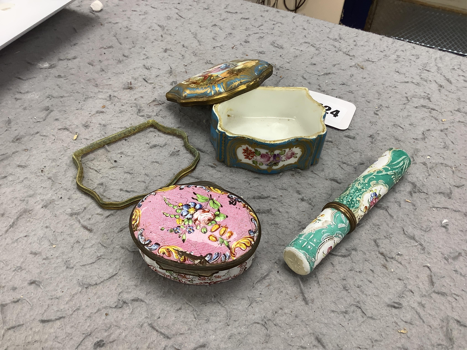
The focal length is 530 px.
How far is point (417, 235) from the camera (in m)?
0.328
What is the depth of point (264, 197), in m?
0.343
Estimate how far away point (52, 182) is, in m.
0.344
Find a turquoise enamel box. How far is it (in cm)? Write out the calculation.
Pixel: (257, 117)
Edge pixels: (187, 79), (320, 152)
Apparent size = √((320 - 187)² + (152 - 79)²) = 152 px
True size ≈ 10.6 cm
Depth = focal length · true size / apparent size = 530 · 10.6 / 152 = 37.0 cm
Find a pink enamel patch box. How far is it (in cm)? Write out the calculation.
Pixel: (195, 232)
Edge pixels: (130, 223), (258, 242)
Apparent size = √((258 - 130)² + (242 - 223)²) = 129 px
True size ≈ 7.0 cm
Depth = focal length · true size / apparent size = 530 · 7.0 / 129 = 28.8 cm
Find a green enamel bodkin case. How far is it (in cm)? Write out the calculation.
Pixel: (345, 212)
Edge pixels: (290, 268), (405, 152)
Apparent size = √((405 - 290)² + (268 - 152)²) = 163 px
True size ≈ 9.6 cm
Depth = focal length · true size / apparent size = 530 · 9.6 / 163 = 31.2 cm
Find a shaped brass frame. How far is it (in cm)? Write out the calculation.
Pixel: (123, 135)
Edge pixels: (76, 178), (187, 142)
Apparent size = √((187 - 76)² + (178 - 142)²) = 117 px
True size ≈ 8.0 cm
Depth = focal length · true size / apparent size = 530 · 8.0 / 117 = 36.2 cm
